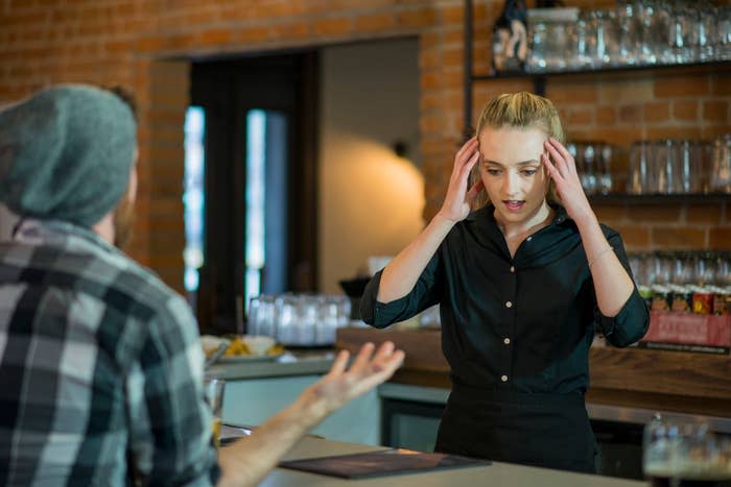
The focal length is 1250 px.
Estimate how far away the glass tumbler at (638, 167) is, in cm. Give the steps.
Opposite edges: (642, 141), (638, 194)
Physical size ≈ 18.2 cm
Size in pixels = √((642 - 638)² + (194 - 141)²) = 53 px
Distance = focal length · physical size / size in pixels = 1250 · 18.2 / 53 = 429.2 cm
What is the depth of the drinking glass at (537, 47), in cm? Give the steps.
Opposite edges: (536, 24), (536, 71)
Physical size ≈ 16.9 cm
Size in pixels = 71 - 24 = 47 px
Distance = focal length · physical size / size in pixels = 1250 · 16.9 / 47 = 449.5 cm
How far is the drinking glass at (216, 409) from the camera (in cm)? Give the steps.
Opposite edges: (220, 379), (214, 444)
Physical size ≈ 9.8 cm
Size in pixels = √((220 - 214)² + (444 - 379)²) = 65 px
Distance = focal length · physical size / size in pixels = 1250 · 9.8 / 65 = 188.5 cm
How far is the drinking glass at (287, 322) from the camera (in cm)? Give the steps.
Opposite edges: (286, 294), (286, 345)
Physical size ≈ 18.4 cm
Size in pixels = 345 - 294 = 51 px
Distance = focal length · physical size / size in pixels = 1250 · 18.4 / 51 = 451.0 cm
